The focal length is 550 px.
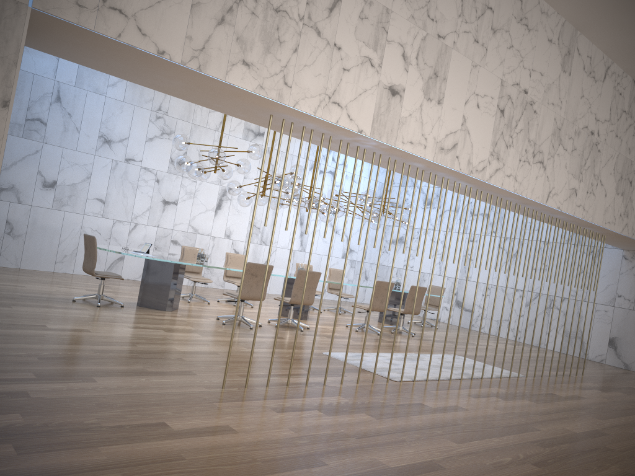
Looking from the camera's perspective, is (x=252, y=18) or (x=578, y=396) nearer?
(x=252, y=18)

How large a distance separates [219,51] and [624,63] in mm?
7089

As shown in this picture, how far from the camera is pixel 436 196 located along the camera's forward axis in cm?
1589

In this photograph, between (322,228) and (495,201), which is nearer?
(495,201)

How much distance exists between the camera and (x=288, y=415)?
4.37 metres

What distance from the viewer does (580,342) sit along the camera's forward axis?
12.3 m

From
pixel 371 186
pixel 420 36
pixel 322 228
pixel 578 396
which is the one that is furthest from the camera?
pixel 371 186

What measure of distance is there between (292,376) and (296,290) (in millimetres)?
3278

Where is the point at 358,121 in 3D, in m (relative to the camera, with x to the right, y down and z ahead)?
(0.38, -1.10, 5.18)

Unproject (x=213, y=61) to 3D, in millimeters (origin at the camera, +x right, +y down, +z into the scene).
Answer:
(-787, -1342, 4168)

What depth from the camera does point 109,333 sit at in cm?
624

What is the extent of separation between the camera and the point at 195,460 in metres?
3.21

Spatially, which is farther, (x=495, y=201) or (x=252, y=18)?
(x=495, y=201)

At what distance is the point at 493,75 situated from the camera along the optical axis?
21.3 feet

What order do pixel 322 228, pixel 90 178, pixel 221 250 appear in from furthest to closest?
pixel 322 228, pixel 221 250, pixel 90 178

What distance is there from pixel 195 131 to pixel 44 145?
10.8ft

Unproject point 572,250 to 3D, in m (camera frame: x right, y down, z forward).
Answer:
(5.88, 0.28, 12.71)

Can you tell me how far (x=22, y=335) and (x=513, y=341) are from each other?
10.9 m

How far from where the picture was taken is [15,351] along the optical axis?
191 inches

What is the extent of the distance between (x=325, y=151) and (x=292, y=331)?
774 cm

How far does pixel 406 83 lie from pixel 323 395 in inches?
125

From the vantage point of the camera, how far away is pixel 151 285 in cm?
859

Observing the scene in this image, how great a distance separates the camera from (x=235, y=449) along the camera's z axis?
3493 mm
